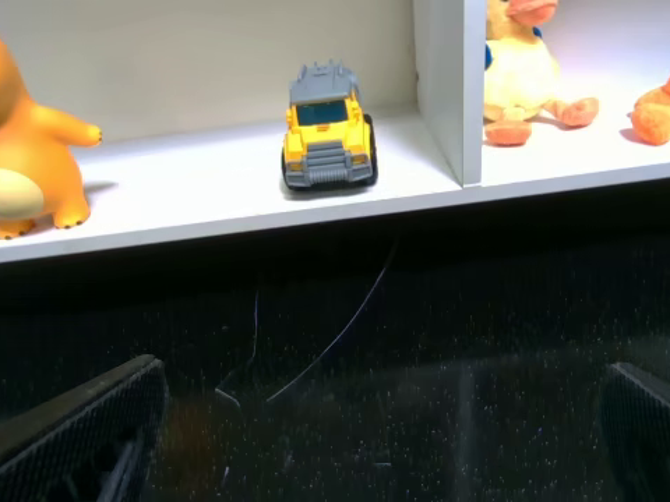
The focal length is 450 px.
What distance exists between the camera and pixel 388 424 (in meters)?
0.26

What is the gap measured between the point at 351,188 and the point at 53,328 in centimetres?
28.1

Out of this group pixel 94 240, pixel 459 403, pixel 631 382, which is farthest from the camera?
pixel 94 240

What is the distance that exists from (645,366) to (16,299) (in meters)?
0.52

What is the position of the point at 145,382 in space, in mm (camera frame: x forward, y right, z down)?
(96, -40, 28)

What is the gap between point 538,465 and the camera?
23.0cm

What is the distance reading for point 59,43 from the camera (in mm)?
424

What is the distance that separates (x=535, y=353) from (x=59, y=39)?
483 mm

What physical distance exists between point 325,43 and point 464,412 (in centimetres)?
34.3

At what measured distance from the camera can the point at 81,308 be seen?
40.7 centimetres

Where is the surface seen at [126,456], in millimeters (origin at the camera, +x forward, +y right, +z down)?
(91, -41, 41)

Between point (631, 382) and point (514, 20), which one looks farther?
point (514, 20)

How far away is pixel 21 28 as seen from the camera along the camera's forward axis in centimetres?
41.7

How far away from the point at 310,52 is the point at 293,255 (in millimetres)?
194

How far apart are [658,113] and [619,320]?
14.7 cm

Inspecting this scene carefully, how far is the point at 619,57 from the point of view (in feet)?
1.29

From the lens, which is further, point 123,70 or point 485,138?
point 123,70

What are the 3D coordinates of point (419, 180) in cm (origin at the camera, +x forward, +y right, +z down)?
(31.0, 5.9, -4.8)

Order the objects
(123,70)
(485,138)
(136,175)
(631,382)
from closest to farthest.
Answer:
(631,382) → (485,138) → (136,175) → (123,70)

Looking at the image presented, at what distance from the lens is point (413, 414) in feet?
0.88

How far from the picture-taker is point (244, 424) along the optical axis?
0.915ft

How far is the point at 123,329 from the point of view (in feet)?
1.23
